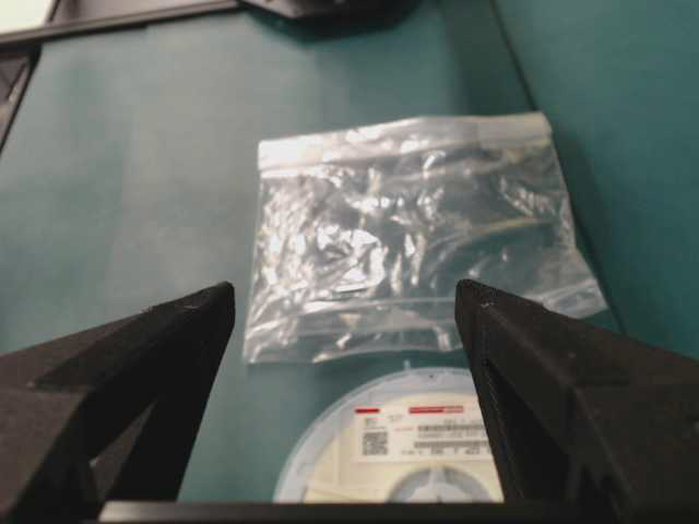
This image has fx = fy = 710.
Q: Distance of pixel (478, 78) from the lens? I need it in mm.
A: 587 millimetres
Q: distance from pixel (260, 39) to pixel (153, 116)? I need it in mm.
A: 130 millimetres
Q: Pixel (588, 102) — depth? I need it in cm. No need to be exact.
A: 55 centimetres
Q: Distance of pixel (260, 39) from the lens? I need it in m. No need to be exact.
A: 0.66 metres
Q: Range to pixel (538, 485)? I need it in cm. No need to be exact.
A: 11 centimetres
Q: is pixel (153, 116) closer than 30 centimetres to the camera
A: no
